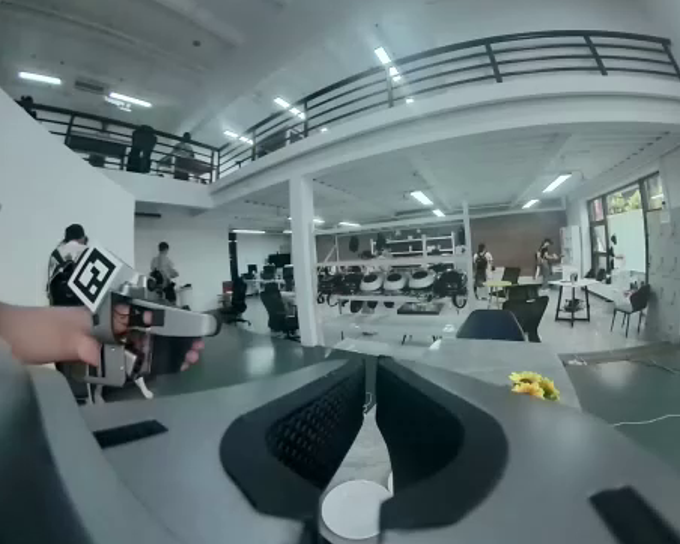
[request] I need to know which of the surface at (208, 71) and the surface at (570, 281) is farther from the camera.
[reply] The surface at (570, 281)
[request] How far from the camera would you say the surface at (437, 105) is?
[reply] 1.7 m
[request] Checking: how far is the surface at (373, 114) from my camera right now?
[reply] 2.1 m
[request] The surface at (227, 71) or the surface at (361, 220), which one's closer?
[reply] The surface at (227, 71)
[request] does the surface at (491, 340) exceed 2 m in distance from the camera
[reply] Nope
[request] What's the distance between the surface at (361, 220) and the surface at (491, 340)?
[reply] 4.4 m
